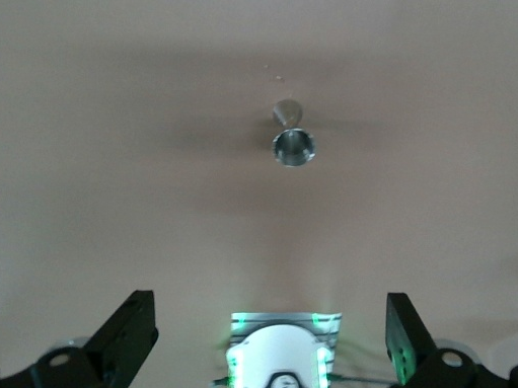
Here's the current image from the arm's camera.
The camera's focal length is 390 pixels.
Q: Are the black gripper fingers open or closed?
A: Open
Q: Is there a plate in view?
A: No, there is no plate in view.
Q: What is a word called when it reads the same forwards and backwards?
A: A word that reads the same both ways is called a palindrome.
Q: How big is the gap between the gripper tips and the small steel jigger @ column 294, row 136?
A: 30 centimeters
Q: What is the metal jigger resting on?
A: A plain pale surface
